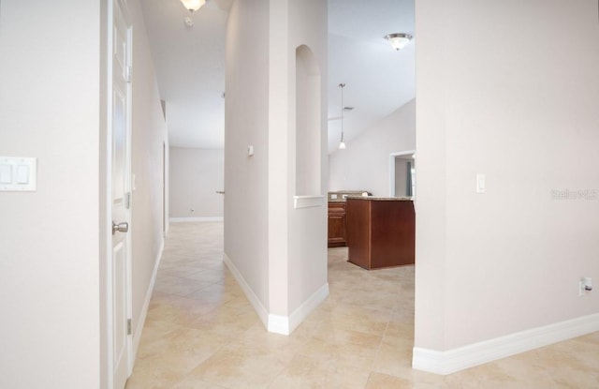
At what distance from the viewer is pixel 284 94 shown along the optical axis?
2398 millimetres

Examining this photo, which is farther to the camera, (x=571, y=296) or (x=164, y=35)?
(x=164, y=35)

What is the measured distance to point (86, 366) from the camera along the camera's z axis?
1166mm

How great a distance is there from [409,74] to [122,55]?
617 cm

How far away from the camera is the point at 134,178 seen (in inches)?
87.3

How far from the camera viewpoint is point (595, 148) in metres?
2.40

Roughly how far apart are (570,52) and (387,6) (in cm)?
207

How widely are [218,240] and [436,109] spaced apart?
19.6 ft

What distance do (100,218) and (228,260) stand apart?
11.0 ft

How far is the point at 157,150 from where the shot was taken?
4.57 metres

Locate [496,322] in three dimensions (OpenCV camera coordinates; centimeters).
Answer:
(122, 79, 204)

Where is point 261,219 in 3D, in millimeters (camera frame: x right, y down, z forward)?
(-305, 204, 2648)

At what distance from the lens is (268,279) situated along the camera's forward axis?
2486mm

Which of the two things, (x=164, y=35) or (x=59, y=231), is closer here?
(x=59, y=231)

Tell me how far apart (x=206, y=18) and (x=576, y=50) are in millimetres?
3780

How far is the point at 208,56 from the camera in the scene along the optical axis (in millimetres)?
4984

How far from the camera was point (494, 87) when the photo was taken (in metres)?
2.01

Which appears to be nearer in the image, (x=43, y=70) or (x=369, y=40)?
(x=43, y=70)

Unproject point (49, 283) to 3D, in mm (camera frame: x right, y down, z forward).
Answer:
(-854, 303, 1121)

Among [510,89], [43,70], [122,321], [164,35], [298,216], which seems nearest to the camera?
[43,70]

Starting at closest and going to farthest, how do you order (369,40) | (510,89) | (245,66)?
(510,89) < (245,66) < (369,40)

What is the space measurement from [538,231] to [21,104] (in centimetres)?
279

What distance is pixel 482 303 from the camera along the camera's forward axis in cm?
199
